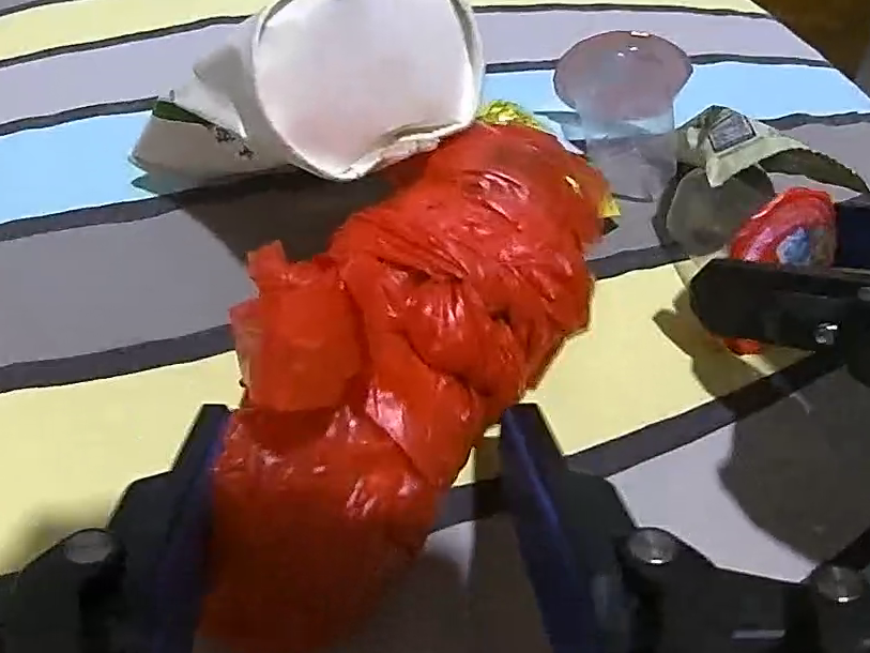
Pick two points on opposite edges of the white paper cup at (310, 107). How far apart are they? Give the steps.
Physical size ≈ 3.7 cm
Edges: (269, 4), (340, 181)
Apparent size = √((340 - 269)² + (181 - 4)²) = 191 px
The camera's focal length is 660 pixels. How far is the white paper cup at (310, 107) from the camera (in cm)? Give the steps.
Depth = focal length × physical size / apparent size = 660 × 3.7 / 191 = 12.8 cm
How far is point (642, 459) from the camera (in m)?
0.135
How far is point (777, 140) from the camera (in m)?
0.159
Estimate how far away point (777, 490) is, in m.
0.129
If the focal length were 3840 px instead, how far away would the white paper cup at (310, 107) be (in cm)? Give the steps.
Depth = focal length × physical size / apparent size = 3840 × 3.7 / 191 = 74.4 cm
